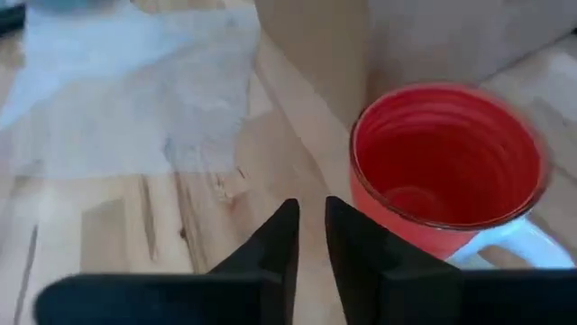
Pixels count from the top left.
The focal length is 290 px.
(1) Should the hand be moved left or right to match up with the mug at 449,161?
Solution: right
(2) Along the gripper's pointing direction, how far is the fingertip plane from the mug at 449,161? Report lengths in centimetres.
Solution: 8.3
